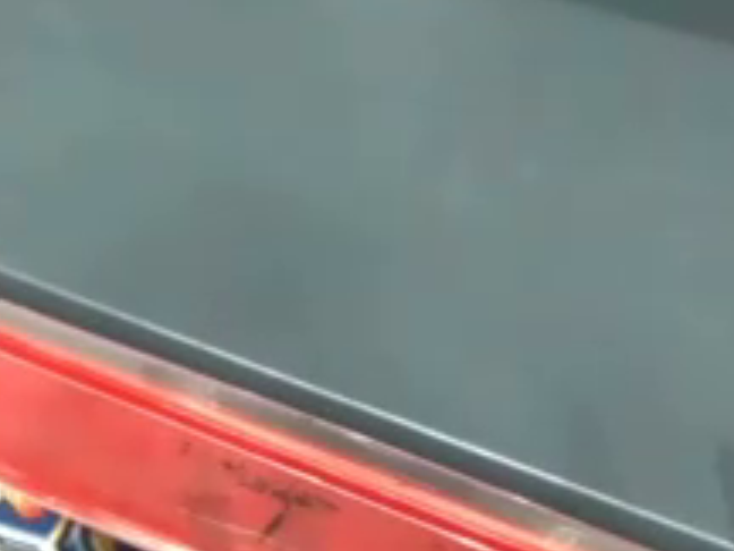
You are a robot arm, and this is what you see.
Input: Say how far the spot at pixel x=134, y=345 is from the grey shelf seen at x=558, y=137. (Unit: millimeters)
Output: Roughly 119 mm in a straight line.
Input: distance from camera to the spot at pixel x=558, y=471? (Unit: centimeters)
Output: That's 22.9 cm.
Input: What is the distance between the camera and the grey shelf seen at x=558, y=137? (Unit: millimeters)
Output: Somewhere near 286 mm.
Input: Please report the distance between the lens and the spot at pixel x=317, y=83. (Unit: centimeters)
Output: I'd say 29.2 cm.
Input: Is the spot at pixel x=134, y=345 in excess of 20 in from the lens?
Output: Nope.
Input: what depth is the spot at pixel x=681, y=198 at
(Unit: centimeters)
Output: Its depth is about 27.6 cm.
